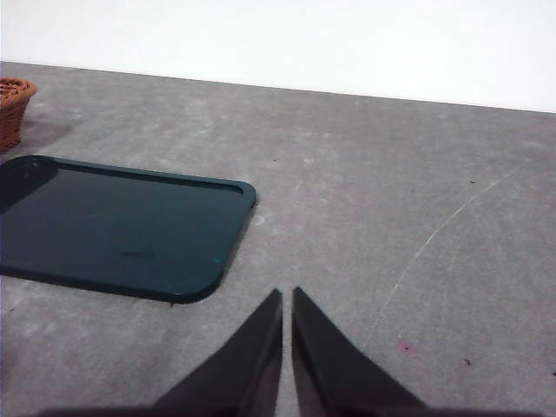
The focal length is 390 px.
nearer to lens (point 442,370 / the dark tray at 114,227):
point 442,370
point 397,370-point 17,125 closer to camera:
point 397,370
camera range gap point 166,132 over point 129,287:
9.5 inches
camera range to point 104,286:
10.9 inches
